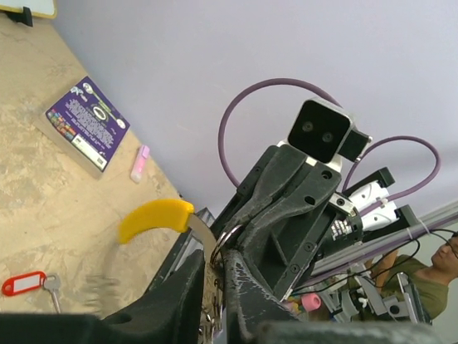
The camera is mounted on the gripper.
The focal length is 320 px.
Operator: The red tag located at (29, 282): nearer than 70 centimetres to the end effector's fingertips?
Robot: Yep.
